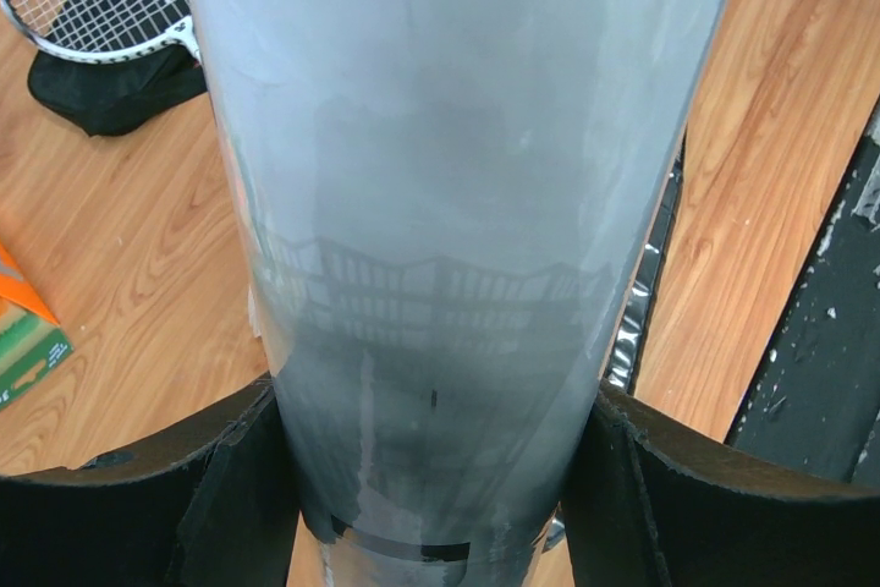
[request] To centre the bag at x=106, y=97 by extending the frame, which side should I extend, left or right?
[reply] left
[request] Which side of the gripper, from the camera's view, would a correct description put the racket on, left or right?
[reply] left
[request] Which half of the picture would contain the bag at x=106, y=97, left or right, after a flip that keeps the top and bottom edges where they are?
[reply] right
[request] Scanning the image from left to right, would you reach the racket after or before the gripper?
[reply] before
